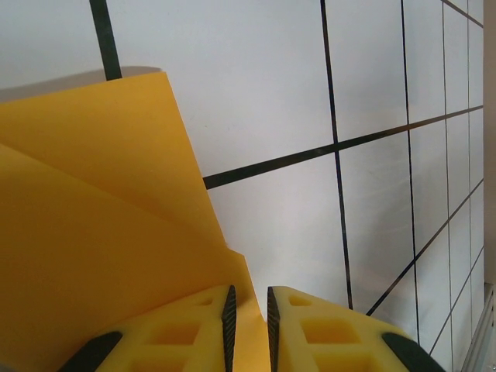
What's the distance from the claw tips to the folded layers @ (101, 218)? [centimetres] No need to be exact. Return JSON. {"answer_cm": 5}
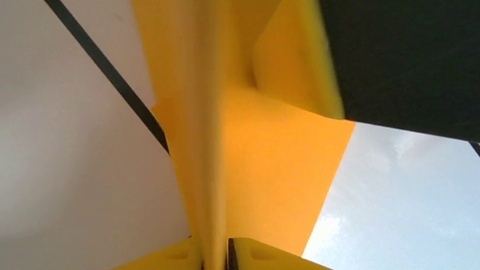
What's the distance from the claw tips to the paper @ (201, 90)? [centimetres] No need to be exact. Return JSON. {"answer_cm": 5}
